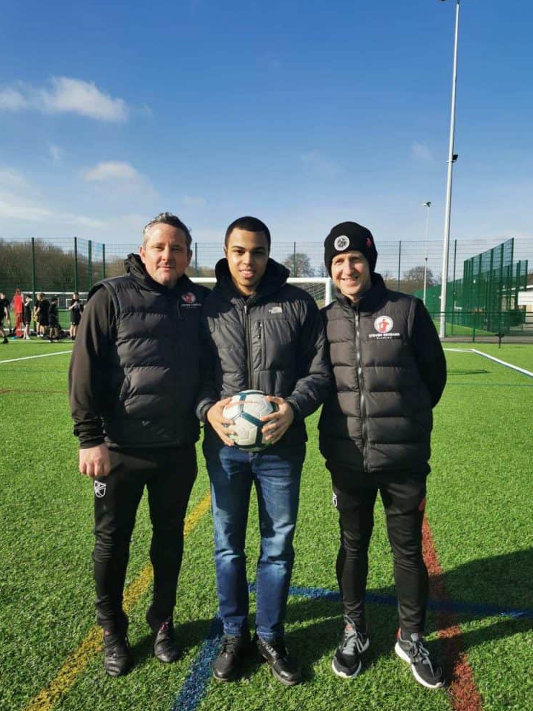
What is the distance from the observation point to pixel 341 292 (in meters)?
2.42

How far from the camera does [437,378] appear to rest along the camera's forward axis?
242 cm

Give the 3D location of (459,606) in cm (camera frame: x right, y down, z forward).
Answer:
(107, 140, 278)

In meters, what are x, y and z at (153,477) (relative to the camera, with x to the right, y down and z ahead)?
(-0.53, 0.58, 2.38)

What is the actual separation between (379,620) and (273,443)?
1279mm

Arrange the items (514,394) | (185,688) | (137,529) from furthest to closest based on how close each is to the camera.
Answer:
(514,394) > (137,529) > (185,688)

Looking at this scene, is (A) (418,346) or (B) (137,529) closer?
(A) (418,346)

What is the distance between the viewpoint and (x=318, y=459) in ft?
17.6

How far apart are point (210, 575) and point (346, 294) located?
1.92 m

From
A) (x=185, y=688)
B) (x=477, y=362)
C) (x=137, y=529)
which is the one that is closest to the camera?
(x=185, y=688)

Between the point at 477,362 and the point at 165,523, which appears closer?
the point at 165,523

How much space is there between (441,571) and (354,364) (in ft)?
5.60

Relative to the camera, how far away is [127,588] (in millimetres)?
2927

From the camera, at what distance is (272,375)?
7.48ft

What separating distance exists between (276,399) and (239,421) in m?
0.19

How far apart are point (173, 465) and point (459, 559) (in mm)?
2095

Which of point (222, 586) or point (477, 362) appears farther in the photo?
point (477, 362)

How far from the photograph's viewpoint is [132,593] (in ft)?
9.44

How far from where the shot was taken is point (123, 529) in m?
2.35

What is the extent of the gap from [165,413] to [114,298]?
58cm

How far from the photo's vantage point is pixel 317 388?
2.27 meters

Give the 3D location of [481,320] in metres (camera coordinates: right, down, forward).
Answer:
(10.84, -1.78, 25.24)

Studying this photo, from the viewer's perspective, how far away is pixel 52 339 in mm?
20027
